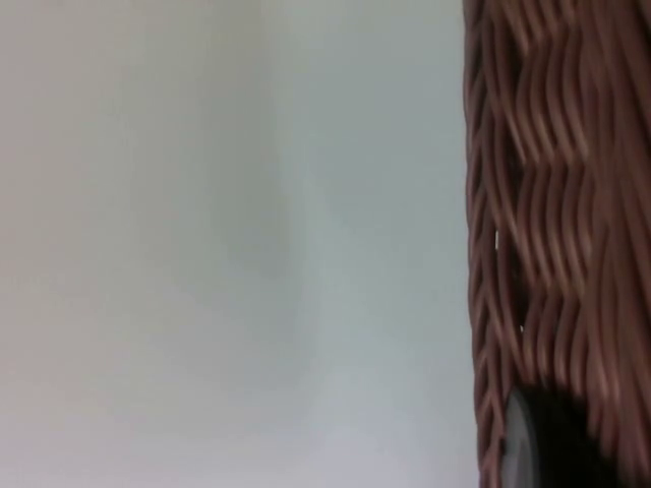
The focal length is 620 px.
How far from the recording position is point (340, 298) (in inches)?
16.34

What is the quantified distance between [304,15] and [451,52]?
0.124 meters

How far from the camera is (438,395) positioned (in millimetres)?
435

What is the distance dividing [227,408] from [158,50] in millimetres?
225

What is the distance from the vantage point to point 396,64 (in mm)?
470

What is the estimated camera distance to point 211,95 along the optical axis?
403 millimetres

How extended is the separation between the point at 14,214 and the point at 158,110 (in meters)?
0.103

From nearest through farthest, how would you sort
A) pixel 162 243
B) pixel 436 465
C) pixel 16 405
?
pixel 16 405
pixel 162 243
pixel 436 465

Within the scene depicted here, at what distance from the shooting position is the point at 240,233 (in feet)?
1.291

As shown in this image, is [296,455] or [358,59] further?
[358,59]

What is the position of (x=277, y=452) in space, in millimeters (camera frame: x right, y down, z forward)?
(-32, 120, 379)

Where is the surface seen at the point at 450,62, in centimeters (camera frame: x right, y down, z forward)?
(9.5, -15.1, 49.2)

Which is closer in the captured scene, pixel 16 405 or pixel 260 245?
pixel 16 405

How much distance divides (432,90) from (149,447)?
0.322 meters

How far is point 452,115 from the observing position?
48.4cm

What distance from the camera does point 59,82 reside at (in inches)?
14.37

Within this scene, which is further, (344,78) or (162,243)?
(344,78)

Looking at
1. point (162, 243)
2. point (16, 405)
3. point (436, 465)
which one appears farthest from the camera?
point (436, 465)

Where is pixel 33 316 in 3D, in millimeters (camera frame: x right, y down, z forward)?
(-158, 33, 336)

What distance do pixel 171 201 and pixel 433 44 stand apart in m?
0.246

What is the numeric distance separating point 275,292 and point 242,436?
8.9 cm

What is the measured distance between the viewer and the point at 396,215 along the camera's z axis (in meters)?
0.446

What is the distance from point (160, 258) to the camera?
0.370 m
